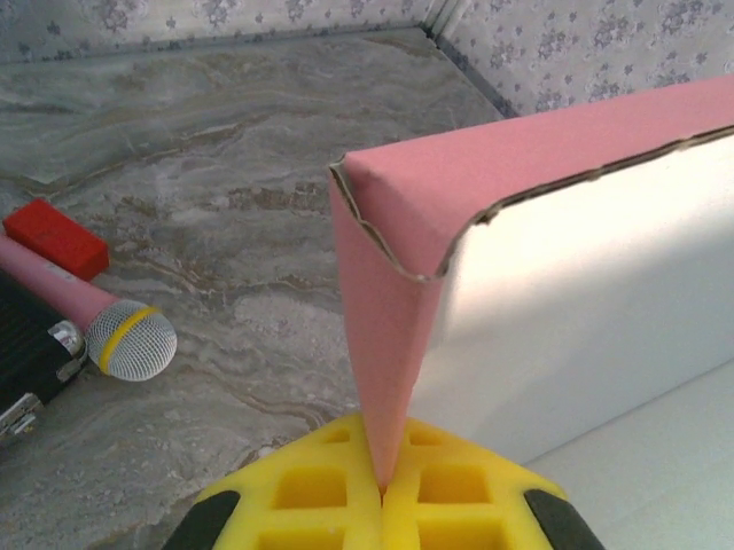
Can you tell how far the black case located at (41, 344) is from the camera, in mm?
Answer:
246 millimeters
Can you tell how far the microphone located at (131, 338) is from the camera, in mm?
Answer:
283 millimeters
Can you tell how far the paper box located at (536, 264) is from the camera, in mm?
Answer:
94 millimeters
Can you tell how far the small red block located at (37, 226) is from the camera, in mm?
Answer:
313 millimeters
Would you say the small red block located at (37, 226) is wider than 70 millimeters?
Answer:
no
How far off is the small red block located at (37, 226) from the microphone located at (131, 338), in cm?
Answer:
11.6 centimeters
